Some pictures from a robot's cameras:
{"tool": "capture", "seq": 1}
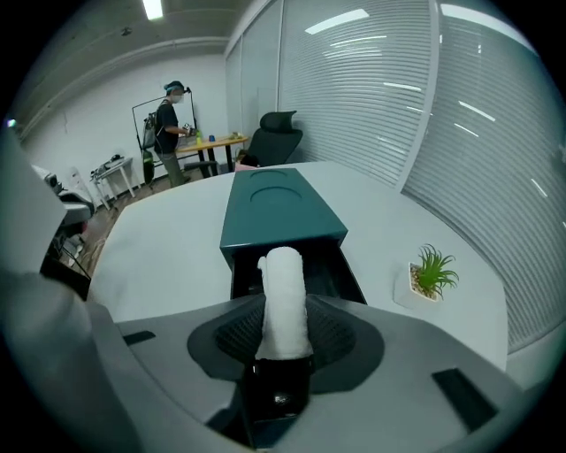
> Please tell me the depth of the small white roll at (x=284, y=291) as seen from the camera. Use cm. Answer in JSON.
{"value_cm": 10.3}
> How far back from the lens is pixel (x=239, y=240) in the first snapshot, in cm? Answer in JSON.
{"value_cm": 14.1}
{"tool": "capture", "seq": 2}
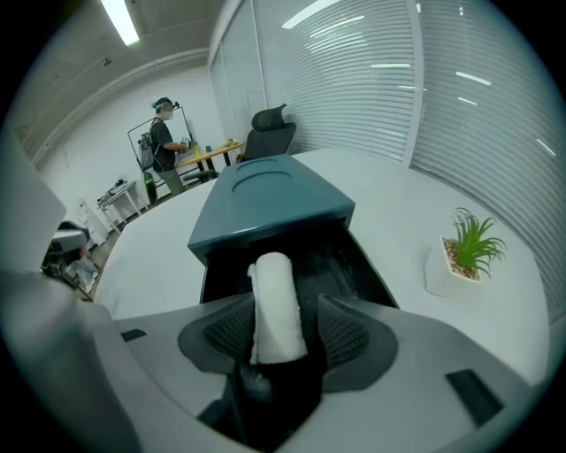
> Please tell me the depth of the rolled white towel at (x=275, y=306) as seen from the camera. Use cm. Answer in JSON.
{"value_cm": 8.8}
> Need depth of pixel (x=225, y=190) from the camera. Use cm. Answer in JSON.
{"value_cm": 17.0}
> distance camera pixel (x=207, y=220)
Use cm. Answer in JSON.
{"value_cm": 12.0}
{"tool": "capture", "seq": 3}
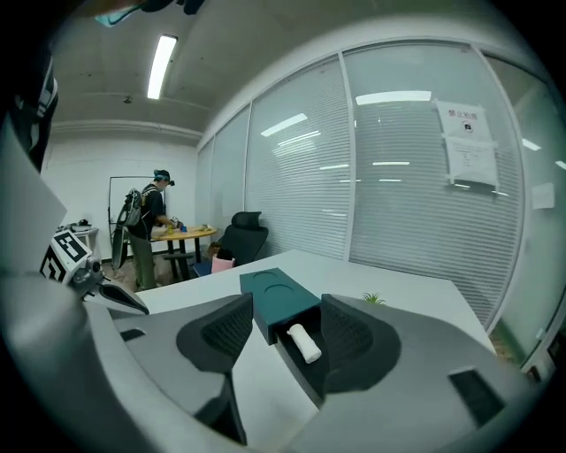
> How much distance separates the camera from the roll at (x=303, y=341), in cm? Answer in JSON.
{"value_cm": 21.9}
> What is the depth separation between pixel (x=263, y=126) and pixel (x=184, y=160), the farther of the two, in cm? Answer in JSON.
{"value_cm": 141.3}
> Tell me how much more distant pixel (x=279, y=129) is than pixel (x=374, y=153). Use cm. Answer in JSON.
{"value_cm": 42.2}
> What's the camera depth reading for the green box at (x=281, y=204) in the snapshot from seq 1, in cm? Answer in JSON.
{"value_cm": 19.6}
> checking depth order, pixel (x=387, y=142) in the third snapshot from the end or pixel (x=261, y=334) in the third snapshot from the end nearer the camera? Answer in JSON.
{"value": "pixel (x=261, y=334) in the third snapshot from the end"}
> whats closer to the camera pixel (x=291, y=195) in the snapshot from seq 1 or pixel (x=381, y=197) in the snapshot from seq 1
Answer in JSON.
{"value": "pixel (x=291, y=195) in the snapshot from seq 1"}
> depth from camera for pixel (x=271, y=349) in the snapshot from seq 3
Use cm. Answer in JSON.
{"value_cm": 23.4}
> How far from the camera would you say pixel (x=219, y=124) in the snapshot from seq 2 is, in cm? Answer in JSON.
{"value_cm": 235.1}
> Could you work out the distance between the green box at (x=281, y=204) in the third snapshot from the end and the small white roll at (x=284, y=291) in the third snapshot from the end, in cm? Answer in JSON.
{"value_cm": 12.7}
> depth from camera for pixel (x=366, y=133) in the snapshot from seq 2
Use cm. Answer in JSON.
{"value_cm": 47.5}
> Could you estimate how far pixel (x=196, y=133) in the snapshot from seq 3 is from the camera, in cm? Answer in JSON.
{"value_cm": 246.0}
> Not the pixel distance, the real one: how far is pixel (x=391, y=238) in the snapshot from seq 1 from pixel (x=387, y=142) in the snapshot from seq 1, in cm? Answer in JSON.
{"value_cm": 49.4}
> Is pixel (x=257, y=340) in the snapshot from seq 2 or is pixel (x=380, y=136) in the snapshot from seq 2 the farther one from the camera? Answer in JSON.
{"value": "pixel (x=380, y=136) in the snapshot from seq 2"}
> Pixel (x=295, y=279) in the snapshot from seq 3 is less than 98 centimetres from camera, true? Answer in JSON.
{"value": true}
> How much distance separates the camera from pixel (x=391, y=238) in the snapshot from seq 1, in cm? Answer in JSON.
{"value_cm": 25.5}
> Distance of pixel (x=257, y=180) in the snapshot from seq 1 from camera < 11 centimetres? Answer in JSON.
{"value": false}
